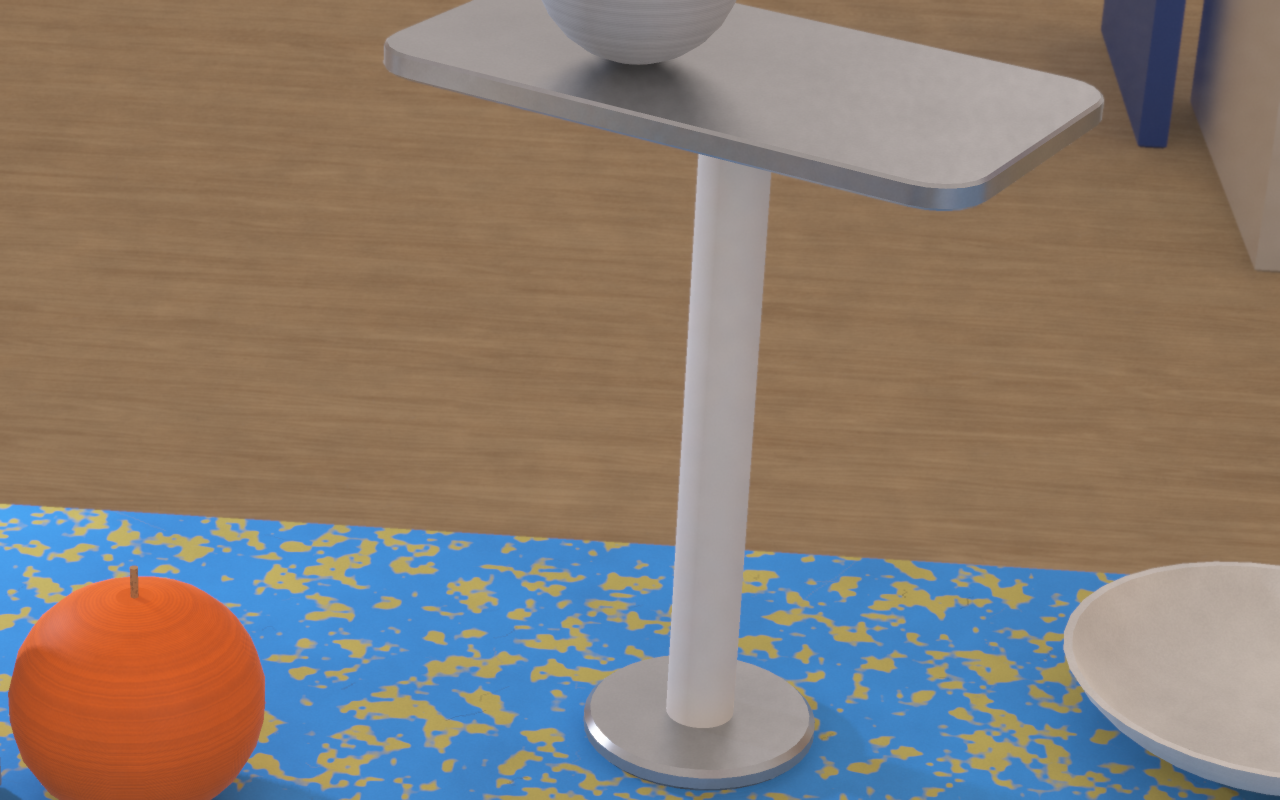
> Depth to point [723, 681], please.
Point [723, 681] sits 95 centimeters from the camera.
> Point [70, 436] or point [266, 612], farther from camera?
For point [70, 436] versus point [266, 612], the deeper object is point [70, 436].
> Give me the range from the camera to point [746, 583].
Measured from the camera, point [746, 583] is 107 centimeters away.
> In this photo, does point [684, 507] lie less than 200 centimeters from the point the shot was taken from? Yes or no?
yes
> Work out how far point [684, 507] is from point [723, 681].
The Euclidean distance from point [684, 507] to point [723, 681] measures 6 centimeters.
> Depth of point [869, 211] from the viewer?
The picture puts point [869, 211] at a depth of 339 centimeters.
